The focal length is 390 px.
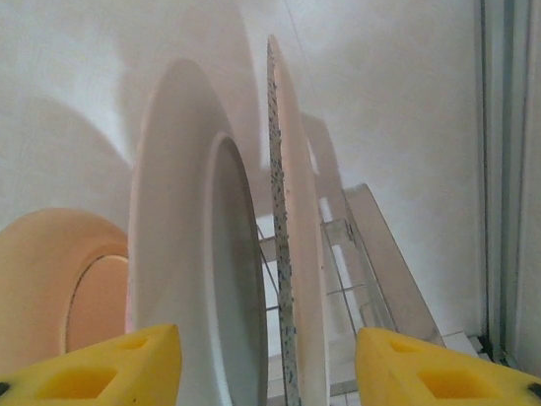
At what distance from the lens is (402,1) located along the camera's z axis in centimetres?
33.2

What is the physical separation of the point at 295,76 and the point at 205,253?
0.254m

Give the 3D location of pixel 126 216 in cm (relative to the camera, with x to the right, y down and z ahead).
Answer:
(-16.0, 1.5, 42.8)

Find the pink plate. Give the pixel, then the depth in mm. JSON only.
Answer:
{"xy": [39, 281], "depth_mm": 200}

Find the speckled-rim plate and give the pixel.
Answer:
[287, 251]

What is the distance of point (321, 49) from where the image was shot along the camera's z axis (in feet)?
1.142

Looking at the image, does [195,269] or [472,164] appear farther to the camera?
[472,164]

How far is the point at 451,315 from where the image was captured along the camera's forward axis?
592 millimetres

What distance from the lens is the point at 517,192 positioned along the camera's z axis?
1.384 ft

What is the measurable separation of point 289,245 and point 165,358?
49mm

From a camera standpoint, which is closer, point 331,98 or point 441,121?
point 331,98

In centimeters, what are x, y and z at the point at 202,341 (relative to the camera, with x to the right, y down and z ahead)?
(-2.4, 4.9, 13.8)

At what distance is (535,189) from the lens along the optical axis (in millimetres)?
400

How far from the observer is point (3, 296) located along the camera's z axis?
0.608 ft

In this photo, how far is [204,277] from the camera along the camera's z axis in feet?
0.483

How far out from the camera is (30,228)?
0.217 m

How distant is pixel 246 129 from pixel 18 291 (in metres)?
0.248

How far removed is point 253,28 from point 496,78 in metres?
0.225

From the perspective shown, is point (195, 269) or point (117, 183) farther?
point (117, 183)

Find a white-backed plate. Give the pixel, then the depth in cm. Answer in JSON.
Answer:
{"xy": [172, 251], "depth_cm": 13.0}
